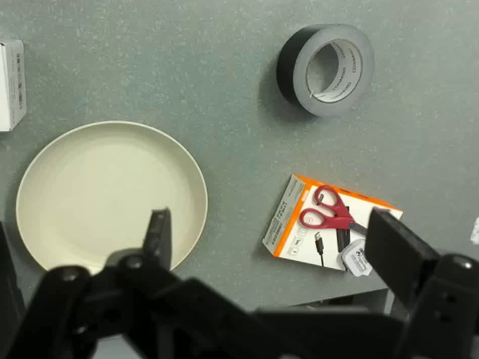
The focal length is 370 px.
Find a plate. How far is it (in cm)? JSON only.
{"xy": [114, 172], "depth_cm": 51.2}
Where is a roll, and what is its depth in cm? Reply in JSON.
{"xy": [329, 102], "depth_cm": 49.8}
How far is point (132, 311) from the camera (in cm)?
11.6
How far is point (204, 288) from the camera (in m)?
0.096
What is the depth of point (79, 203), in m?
0.517
